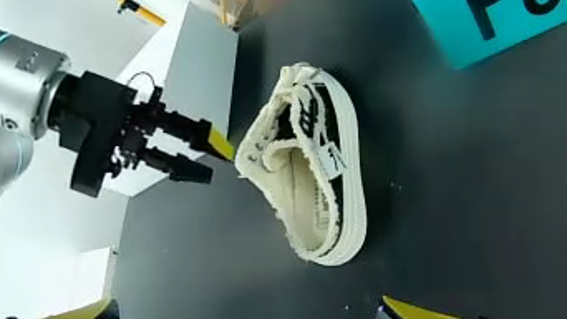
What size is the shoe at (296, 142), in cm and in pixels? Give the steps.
Actual span: about 20.6 cm
Endpoints: (289, 66), (307, 260)
Span in the image = sqrt((307 - 289)^2 + (260 - 66)^2) = 195 px
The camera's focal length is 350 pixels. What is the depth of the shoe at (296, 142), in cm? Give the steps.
Distance from the camera = focal length * actual span / span in the image = 350 * 20.6 / 195 = 37.0 cm
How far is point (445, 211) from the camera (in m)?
0.285
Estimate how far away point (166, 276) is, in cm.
59.8
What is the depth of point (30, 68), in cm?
26.8
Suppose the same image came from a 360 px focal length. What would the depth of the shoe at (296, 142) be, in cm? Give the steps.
Distance from the camera = focal length * actual span / span in the image = 360 * 20.6 / 195 = 38.0 cm
